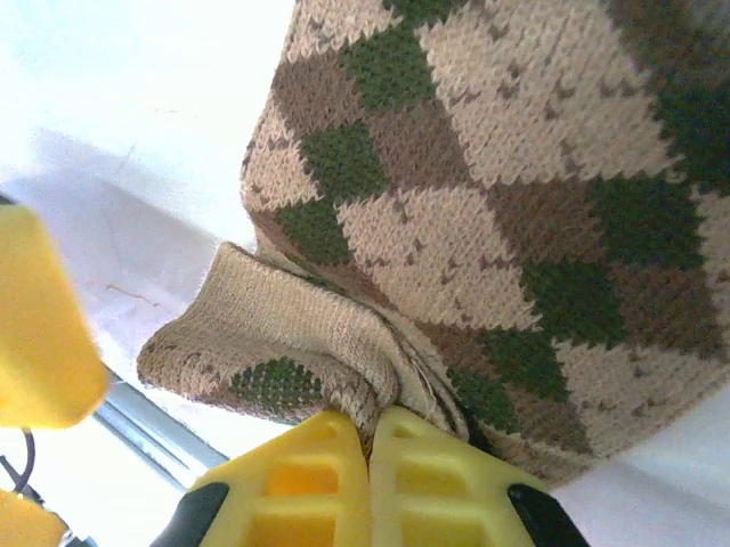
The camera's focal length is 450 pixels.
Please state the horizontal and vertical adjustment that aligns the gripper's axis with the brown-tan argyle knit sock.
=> Roughly 0.7 inches to the right and 2.1 inches up.
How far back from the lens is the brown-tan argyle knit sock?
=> Around 2.7 inches.
